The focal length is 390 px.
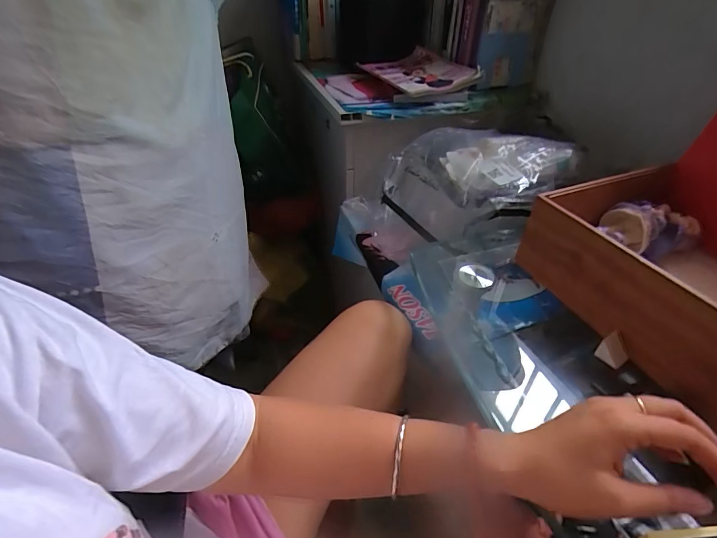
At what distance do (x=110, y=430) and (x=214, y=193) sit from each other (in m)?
0.383

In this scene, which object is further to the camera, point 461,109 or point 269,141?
point 269,141

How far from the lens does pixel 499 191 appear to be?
55.1 centimetres

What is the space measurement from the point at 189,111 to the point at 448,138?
442mm

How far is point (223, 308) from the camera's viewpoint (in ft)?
2.080

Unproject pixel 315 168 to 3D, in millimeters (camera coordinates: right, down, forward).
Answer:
(-105, -246, 946)

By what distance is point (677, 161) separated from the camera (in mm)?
521

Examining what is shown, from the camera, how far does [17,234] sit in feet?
1.124

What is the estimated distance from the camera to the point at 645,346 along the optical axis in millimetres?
368

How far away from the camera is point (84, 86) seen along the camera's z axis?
1.090ft

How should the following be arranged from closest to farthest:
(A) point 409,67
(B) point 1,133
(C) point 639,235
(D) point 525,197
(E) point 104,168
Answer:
(B) point 1,133 < (E) point 104,168 < (C) point 639,235 < (D) point 525,197 < (A) point 409,67

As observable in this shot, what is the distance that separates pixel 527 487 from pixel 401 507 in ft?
2.193

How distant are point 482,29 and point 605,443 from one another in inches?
31.57

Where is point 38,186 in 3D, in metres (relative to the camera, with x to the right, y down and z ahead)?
(-0.278, -0.072, 0.335)

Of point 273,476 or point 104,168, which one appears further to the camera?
point 104,168

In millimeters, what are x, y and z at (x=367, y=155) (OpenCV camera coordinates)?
(18, -227, 768)

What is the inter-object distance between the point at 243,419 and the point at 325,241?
763 millimetres

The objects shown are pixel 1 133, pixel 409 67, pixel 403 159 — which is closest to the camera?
pixel 1 133

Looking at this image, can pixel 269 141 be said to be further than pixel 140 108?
Yes

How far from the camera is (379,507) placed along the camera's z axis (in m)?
0.837

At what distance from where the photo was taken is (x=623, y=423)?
0.823 feet

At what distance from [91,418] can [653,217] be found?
0.593 m

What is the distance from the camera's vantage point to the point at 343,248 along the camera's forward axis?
835 millimetres
